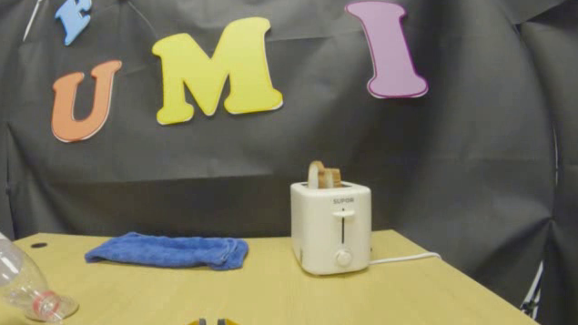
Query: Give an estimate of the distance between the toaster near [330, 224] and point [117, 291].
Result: Around 14.9 inches.
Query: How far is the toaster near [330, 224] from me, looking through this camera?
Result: Around 18.1 inches.
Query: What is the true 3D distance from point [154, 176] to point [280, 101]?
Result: Around 16.2 inches.
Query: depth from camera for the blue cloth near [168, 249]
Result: Around 22.4 inches.
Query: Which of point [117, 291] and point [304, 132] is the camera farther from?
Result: Point [304, 132].
